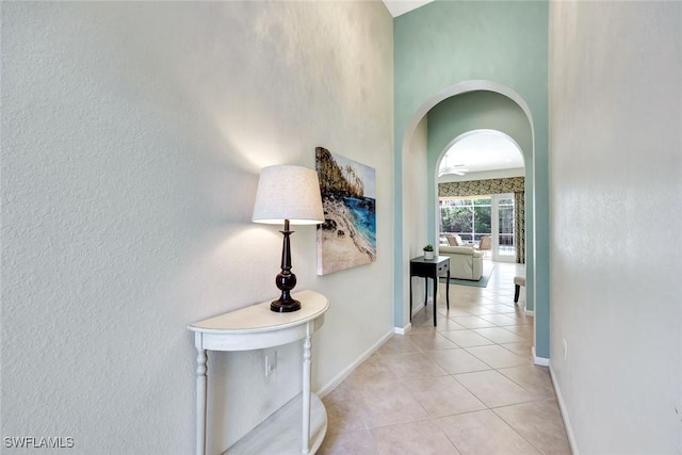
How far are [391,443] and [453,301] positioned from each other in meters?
3.44

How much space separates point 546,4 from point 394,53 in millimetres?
1380

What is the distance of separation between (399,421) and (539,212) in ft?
6.74

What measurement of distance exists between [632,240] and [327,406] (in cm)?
187

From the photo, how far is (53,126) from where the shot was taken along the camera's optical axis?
33.3 inches

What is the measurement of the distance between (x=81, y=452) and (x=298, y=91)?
6.35 feet

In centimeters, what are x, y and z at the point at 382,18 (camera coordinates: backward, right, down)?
(-299, 43, -218)

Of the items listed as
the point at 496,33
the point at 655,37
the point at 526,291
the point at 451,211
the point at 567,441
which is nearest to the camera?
the point at 655,37

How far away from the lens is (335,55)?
7.33 ft

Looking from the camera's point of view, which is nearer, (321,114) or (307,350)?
(307,350)

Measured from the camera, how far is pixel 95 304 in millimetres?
930

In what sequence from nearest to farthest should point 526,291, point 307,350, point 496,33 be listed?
point 307,350, point 496,33, point 526,291

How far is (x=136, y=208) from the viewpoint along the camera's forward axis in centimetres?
104

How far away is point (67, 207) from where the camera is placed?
87 cm

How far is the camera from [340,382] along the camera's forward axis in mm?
2227

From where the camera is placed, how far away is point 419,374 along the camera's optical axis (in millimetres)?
2350

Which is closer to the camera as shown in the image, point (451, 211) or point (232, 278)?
point (232, 278)

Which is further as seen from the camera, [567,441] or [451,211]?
[451,211]

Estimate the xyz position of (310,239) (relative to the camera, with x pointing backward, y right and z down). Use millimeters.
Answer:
(-1934, -205, 79)

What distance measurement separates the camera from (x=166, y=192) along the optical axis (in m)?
1.14

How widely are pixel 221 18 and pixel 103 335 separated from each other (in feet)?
4.73

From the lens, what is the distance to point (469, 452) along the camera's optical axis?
154 cm

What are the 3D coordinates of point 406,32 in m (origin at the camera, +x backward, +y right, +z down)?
(-3.16, 0.72, -2.15)
